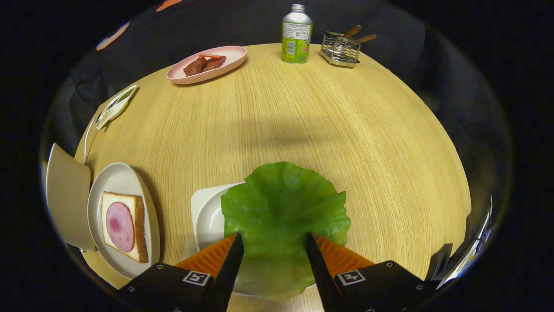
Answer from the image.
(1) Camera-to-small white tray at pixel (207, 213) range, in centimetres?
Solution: 15.5 cm.
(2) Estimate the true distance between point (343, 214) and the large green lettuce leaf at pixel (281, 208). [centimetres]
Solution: 6.3 cm.
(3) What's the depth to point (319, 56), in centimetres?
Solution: 34.8 cm.
